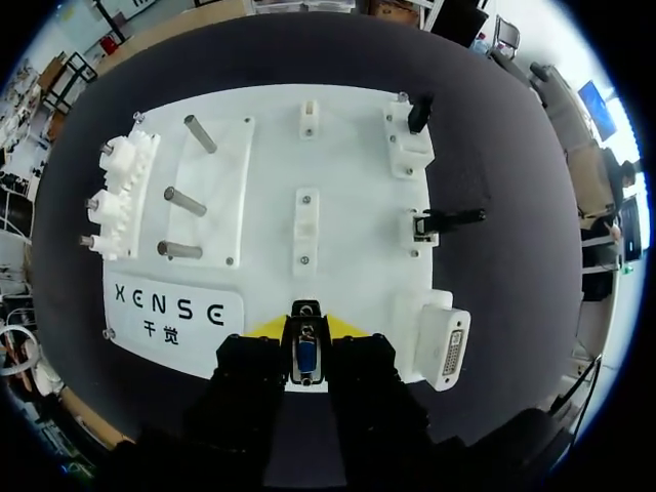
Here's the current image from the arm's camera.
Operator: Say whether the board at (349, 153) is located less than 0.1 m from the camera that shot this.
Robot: no
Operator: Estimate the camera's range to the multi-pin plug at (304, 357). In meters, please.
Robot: 0.090 m
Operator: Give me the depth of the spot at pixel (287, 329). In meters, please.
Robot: 0.091 m
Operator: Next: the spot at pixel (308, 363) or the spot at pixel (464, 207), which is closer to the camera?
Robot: the spot at pixel (308, 363)
